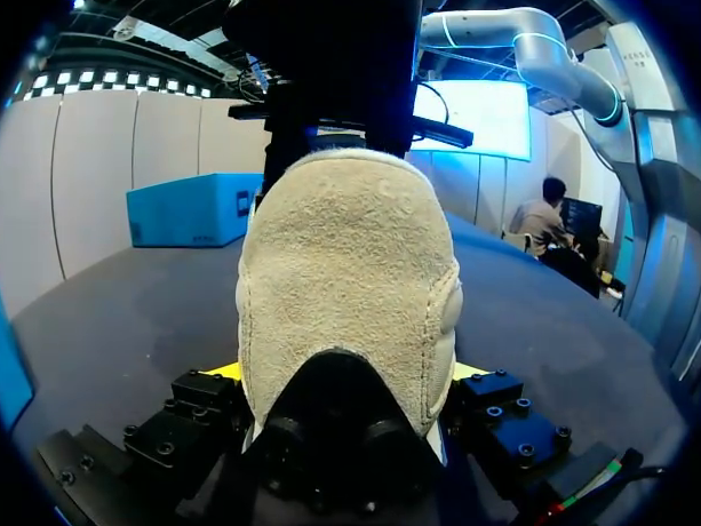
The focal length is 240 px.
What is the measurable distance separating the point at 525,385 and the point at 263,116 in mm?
236

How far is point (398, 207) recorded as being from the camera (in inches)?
2.96

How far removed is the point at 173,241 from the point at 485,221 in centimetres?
231.9

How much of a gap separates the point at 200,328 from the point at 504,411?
21.9cm

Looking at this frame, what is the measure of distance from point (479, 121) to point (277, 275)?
2025 millimetres

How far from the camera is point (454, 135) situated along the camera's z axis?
10.7 cm

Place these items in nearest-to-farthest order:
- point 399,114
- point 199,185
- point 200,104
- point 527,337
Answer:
1. point 399,114
2. point 527,337
3. point 199,185
4. point 200,104

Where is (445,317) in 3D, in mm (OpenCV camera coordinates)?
(32, 18, 76)

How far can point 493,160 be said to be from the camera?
1.778m

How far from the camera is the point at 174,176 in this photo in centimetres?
181.4

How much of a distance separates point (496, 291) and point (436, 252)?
0.248 meters

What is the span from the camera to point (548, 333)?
0.172 m

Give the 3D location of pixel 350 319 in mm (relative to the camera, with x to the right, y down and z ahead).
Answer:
(0, 17, 72)

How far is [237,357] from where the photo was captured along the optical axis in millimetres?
151

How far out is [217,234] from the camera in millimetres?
403

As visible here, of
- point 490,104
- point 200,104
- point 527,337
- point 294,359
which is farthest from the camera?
point 200,104

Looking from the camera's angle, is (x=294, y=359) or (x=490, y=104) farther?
(x=490, y=104)

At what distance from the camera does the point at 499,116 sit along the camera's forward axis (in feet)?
4.318

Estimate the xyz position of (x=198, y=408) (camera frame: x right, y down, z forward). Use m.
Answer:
(-0.054, 0.051, 0.061)

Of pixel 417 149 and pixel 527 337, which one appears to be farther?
pixel 417 149

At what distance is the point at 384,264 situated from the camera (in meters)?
0.074

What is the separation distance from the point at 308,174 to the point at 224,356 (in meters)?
0.144

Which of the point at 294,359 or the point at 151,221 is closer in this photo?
the point at 294,359
